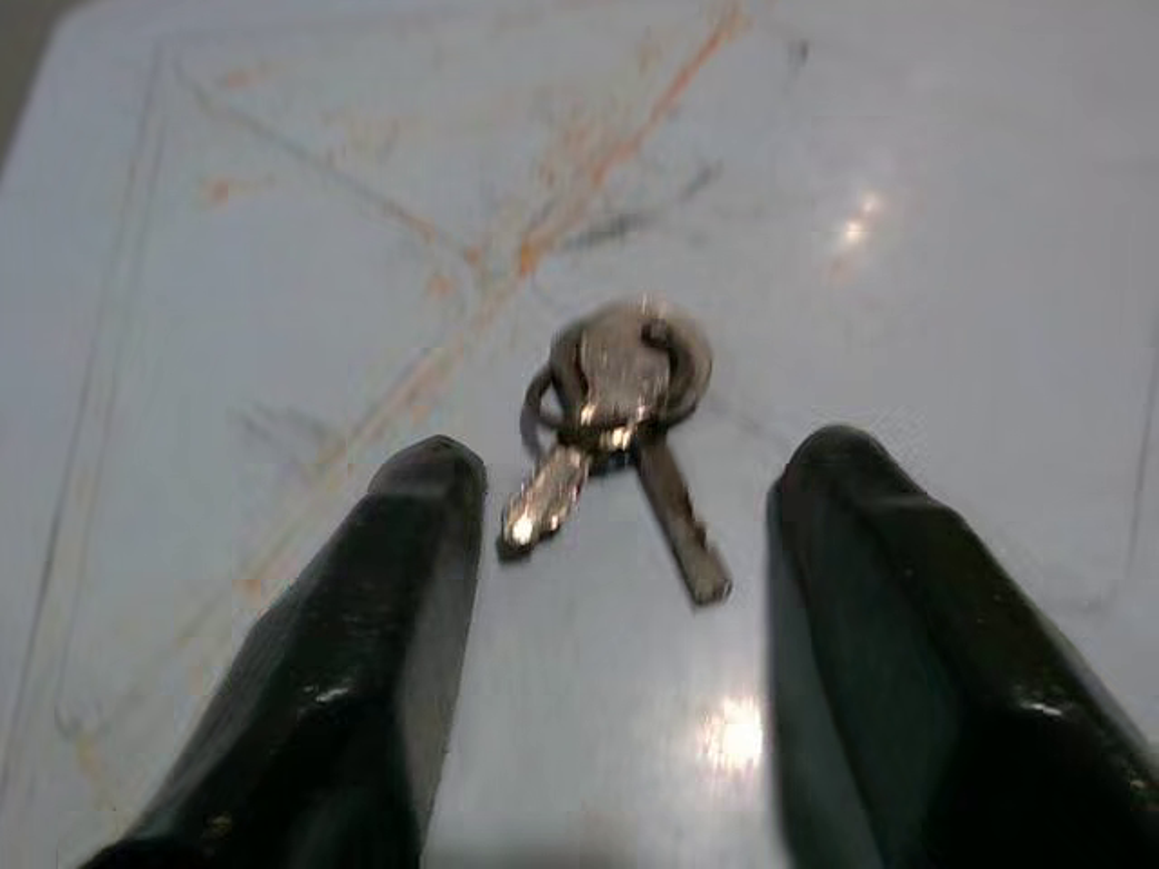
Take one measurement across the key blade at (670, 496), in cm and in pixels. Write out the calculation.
Real span ≈ 2.6 cm
Endpoints: (645, 437), (716, 602)
Span in the image = √((716 − 645)² + (602 − 437)²) = 180 px
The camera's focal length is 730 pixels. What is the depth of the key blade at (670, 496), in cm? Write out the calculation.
Distance from the camera = focal length × real span / span in the image = 730 × 2.6 / 180 = 10.5 cm
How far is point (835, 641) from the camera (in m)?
0.090
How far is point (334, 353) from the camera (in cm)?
12.1
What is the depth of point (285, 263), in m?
0.133
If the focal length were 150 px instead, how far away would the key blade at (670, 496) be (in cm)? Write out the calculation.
Distance from the camera = focal length × real span / span in the image = 150 × 2.6 / 180 = 2.2 cm
